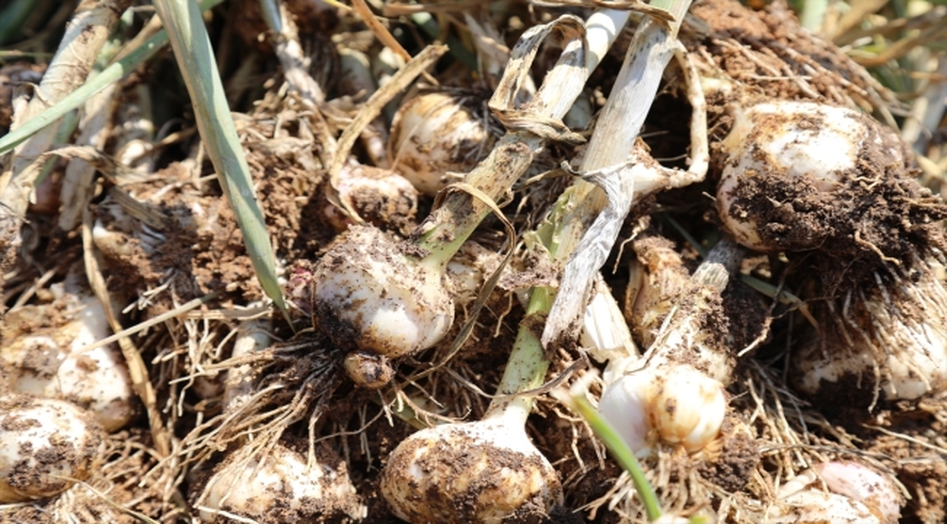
1. Judging from the image, how far is the point at (898, 207) from the plant stem near (516, 147)? Use centimeters.
~12 cm
2. Judging from the image, how far is the point at (911, 219) from the garlic bulb near (678, 364)? Use centimeters.
~9 cm
3. Judging from the image, how far is the point at (96, 312) from the point at (643, 415)? Use centimeters.
~20 cm
4. What is the distance between the camera and the plant stem near (516, 147)? Use centimeters.
I'd say 42 cm.
5. Does the point at (643, 415) fall at a range of less than 20 cm from the camera? Write 1 for yes and 0 for no.
0
6. please estimate depth for the garlic bulb near (678, 364)
Use centimeters.
40 cm or so.
7. How far away does the point at (898, 207) sit from the point where this was shot? Use centimeters.
I'd say 42 cm.
8. What's the distance from my viewpoint to the point at (911, 219)? Use centimeters.
The point at (911, 219) sits about 42 cm away.
